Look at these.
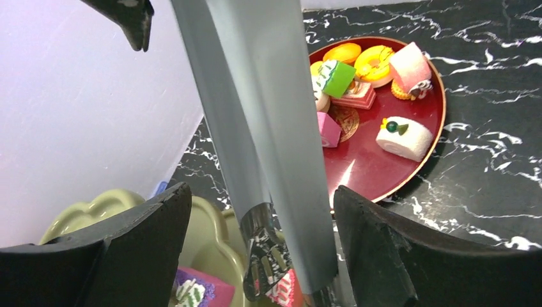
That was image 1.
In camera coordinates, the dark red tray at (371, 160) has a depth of 15.5 inches.
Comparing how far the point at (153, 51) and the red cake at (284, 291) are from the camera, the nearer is the red cake at (284, 291).
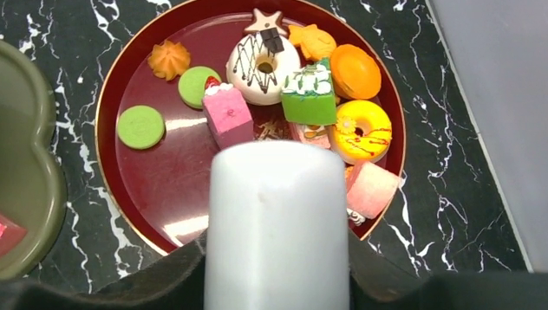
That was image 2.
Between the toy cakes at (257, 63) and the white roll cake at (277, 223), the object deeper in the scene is the toy cakes.
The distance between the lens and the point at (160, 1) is 17.0 inches.
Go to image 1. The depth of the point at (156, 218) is 4.1 inches.
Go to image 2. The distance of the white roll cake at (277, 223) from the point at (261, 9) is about 14.9 inches.
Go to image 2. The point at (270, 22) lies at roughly 16.5 inches from the camera.
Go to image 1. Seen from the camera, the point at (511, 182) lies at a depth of 11.8 inches.
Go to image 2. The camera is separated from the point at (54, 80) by 15.5 inches.
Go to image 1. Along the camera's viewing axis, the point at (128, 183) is 24.3 inches out.
